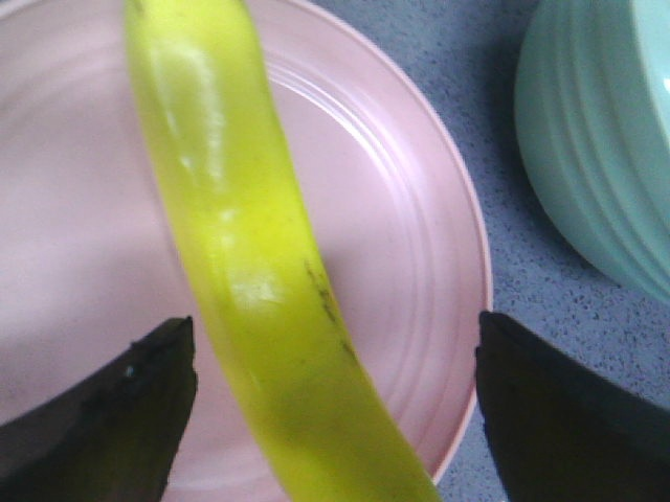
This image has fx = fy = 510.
Report the horizontal and vertical correction that brings the gripper in line with the bowl at pixel <592, 93>. Use a full sentence.
The move is 8.5 centimetres to the right and 5.4 centimetres up.

How much lateral travel brings the tool tip in line with the plate at pixel <91, 276>? Reply in plain English.
7.4 centimetres to the left to line up with the plate at pixel <91, 276>.

Please tell me how far I should go up or down in the gripper's own frame to center on the plate at pixel <91, 276>. Tell me briefly.
0.2 centimetres up in the tool frame.

What's the left-right, up-down, front-back correction to get the jaws on the yellow banana at pixel <333, 447>? Use a full sentence.
Travel 0.0 centimetres to the left, 3.3 centimetres down and 1.4 centimetres forward.

In the approach direction, what's the distance between the fingertips and the bowl at pixel <592, 93>? Tell me briefly.
7.5 centimetres forward.

Please estimate how far the plate at pixel <91, 276> lies ahead of the gripper tips along its pointing axis. Tell me briefly.
It's 4.9 centimetres.

